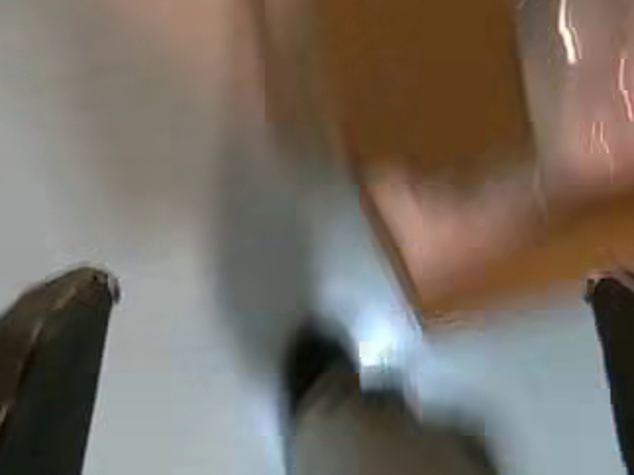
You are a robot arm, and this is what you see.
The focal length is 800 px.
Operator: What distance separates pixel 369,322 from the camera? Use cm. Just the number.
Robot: 63.5
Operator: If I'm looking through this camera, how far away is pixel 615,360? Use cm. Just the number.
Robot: 10.8
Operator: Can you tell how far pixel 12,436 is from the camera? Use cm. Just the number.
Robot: 7.6
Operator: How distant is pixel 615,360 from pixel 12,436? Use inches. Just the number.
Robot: 3.0
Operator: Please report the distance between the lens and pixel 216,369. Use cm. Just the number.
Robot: 62.5
